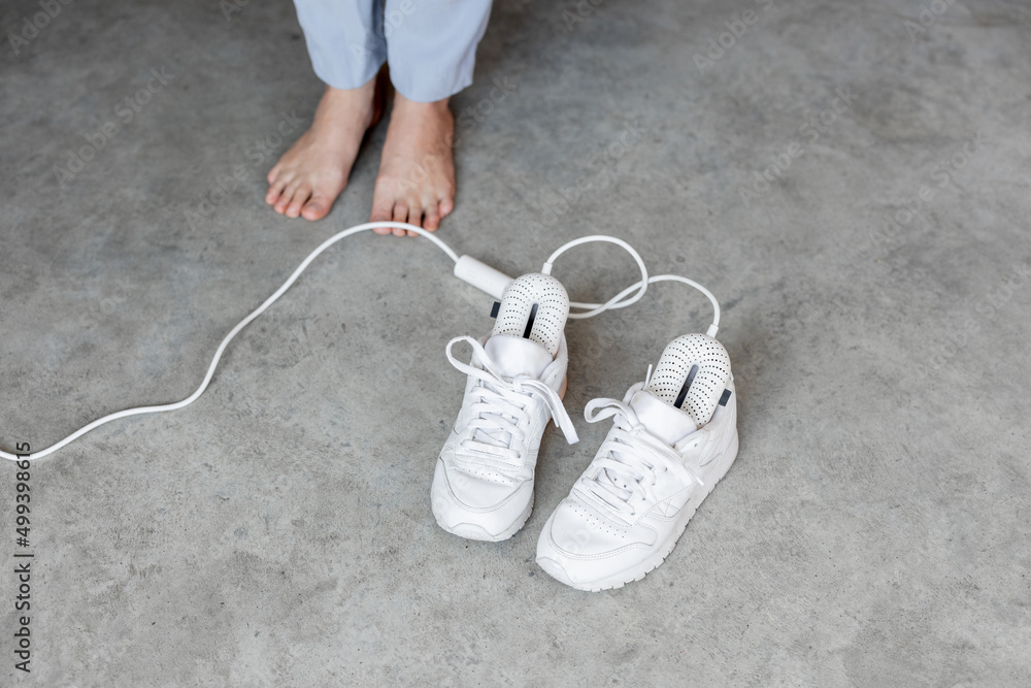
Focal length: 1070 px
Operator: Which object, the spot at pixel 701,140 or the shoe dryer insert at 692,375, has more distance to the camera?
Robot: The spot at pixel 701,140
Operator: Which object, the spot at pixel 752,327 or the white shoelace at 503,408, has more distance to the camera?
Robot: The spot at pixel 752,327
Operator: Quick check: how far is the shoe dryer insert at 692,375 from the white shoelace at 503,408?
Robot: 7.5 inches
Operator: How far does the camera sit from the white sneaker at 504,414?
Robot: 41.6 inches
Operator: Compute the norm of the vector from the white sneaker at 504,414 to the spot at pixel 752,327.
Robot: 13.8 inches
